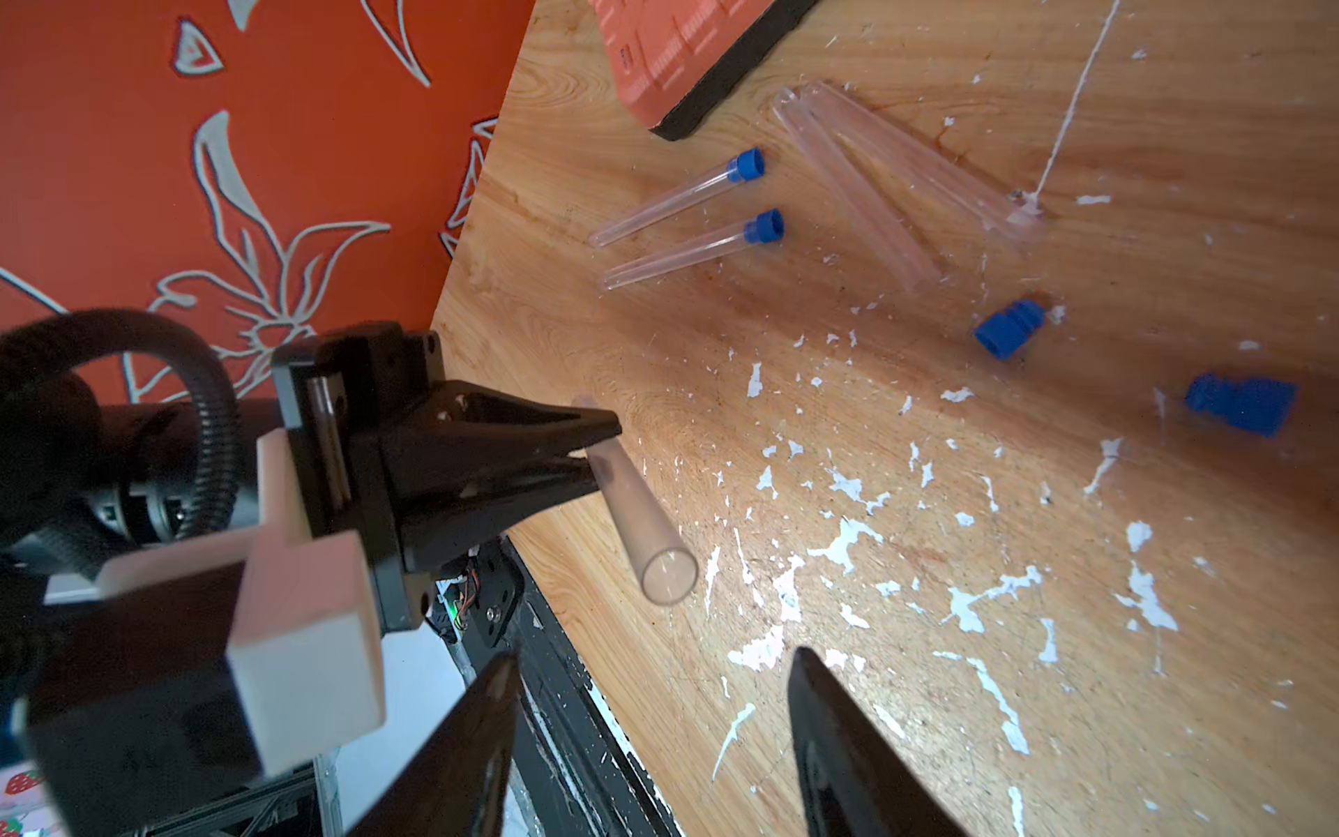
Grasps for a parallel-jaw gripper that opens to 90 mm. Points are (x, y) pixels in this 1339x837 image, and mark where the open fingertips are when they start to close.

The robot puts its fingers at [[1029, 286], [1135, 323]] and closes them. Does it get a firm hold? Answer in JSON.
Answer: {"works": false, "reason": "slips"}

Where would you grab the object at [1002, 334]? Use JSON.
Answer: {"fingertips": [[953, 297], [1072, 373]]}

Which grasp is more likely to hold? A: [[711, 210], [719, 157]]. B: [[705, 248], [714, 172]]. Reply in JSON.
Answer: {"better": "A", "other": "blocked"}

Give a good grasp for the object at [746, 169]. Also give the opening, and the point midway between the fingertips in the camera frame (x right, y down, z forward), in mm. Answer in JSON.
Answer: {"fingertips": [[702, 214], [705, 165]], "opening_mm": 33, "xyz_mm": [33, -139, 321]}

